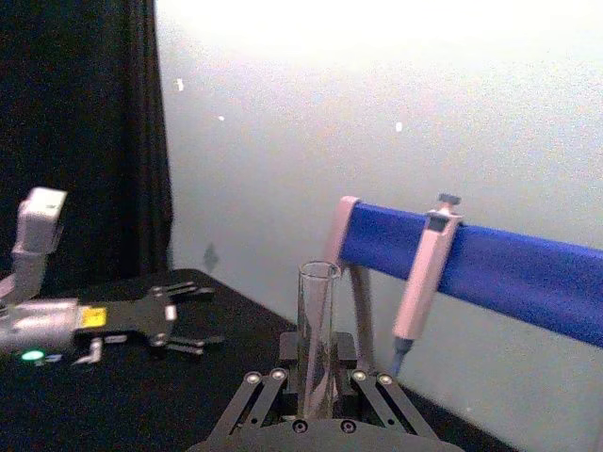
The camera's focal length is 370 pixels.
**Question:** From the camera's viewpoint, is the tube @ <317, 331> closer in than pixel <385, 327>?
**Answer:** Yes.

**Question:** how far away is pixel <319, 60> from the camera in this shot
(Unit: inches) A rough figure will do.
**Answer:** 23 in.

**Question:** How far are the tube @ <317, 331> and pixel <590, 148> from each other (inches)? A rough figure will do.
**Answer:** 14 in.

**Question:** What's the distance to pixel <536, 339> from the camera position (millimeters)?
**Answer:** 405 mm.

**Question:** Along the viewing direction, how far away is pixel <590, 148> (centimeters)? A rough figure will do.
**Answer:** 35 cm.

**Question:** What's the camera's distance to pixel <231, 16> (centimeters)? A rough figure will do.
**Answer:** 73 cm.

